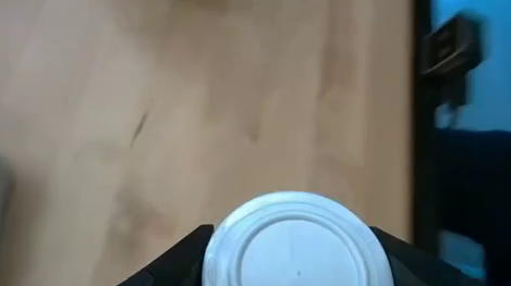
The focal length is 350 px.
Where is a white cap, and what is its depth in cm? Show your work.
Pixel: (297, 280)
Edges: (203, 282), (392, 282)
Size in pixels = 392 - 203 = 189 px
Actual size ≈ 4.4 cm
Depth = focal length * actual size / size in pixels = 350 * 4.4 / 189 = 8.1 cm
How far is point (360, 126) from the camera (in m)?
0.313
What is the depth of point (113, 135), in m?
0.261
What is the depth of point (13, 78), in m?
0.256
